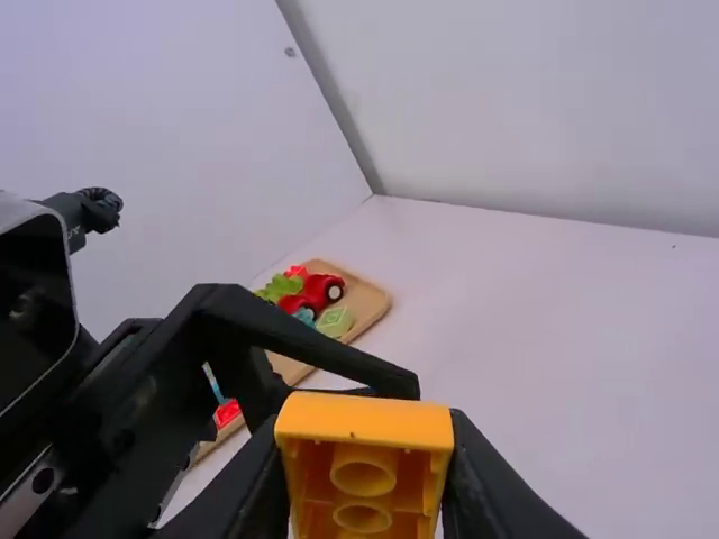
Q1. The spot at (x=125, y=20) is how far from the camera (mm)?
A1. approximately 638 millimetres

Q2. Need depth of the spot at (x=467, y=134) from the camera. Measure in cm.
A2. approximately 59 centimetres

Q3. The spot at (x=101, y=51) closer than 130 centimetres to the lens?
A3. yes

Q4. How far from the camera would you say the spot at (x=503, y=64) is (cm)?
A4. approximately 48 centimetres

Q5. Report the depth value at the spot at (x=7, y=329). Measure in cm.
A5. approximately 10 centimetres

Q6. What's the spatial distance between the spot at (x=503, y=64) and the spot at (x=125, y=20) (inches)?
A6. approximately 21 inches

